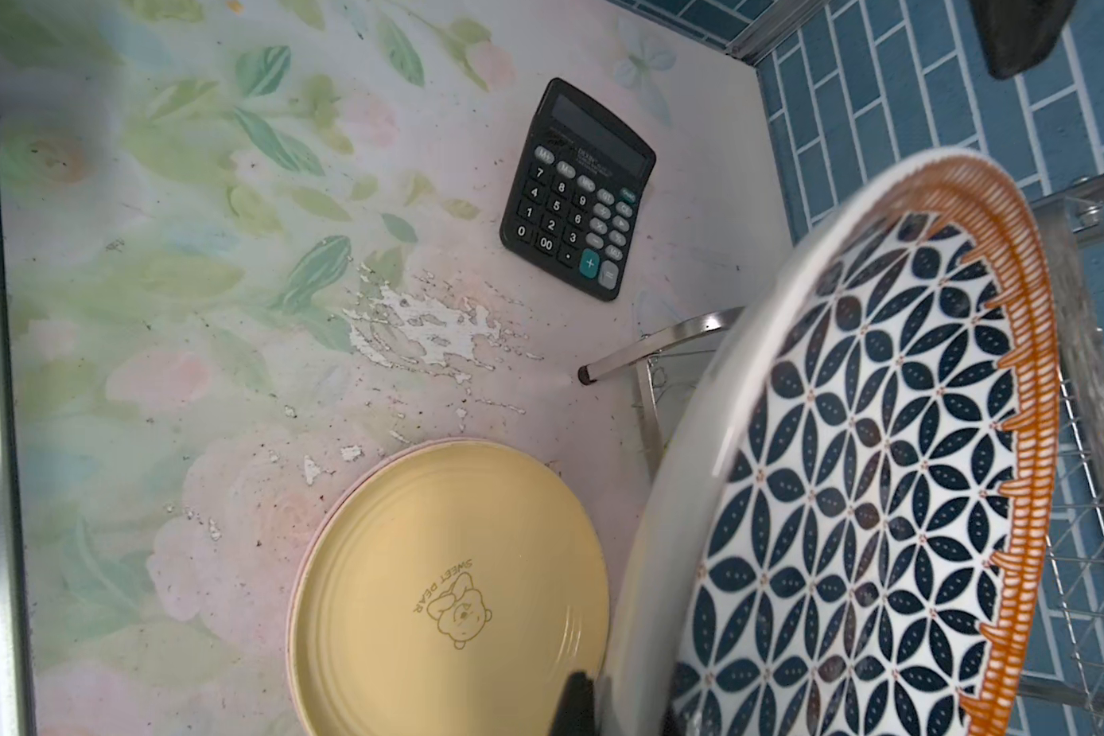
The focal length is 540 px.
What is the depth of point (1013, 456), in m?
0.180
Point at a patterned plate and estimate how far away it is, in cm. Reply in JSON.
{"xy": [861, 606], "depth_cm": 17.0}
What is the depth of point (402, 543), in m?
0.337
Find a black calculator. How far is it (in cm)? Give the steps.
Position in the image: (586, 162)
Edge pixels: (554, 276), (604, 107)
Span in the image = √((604 - 554)² + (276 - 107)²) = 176 px
Real span ≈ 15.2 cm
Distance from the camera = focal length · real span / span in the image = 540 · 15.2 / 176 = 46.6 cm
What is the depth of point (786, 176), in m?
0.751
